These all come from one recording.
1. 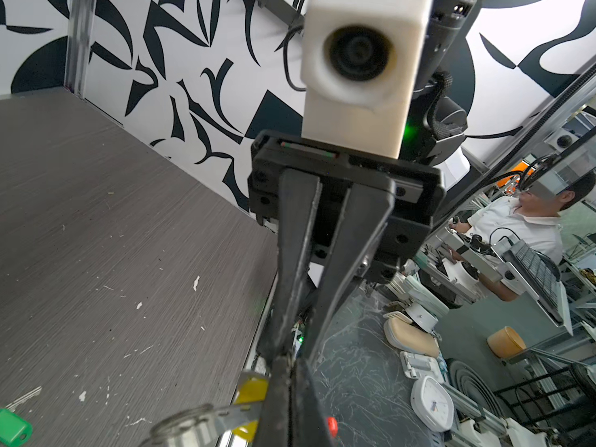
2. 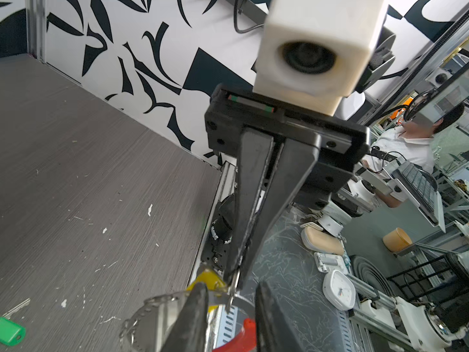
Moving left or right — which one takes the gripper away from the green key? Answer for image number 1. right
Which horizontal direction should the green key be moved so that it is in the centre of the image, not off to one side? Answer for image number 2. right
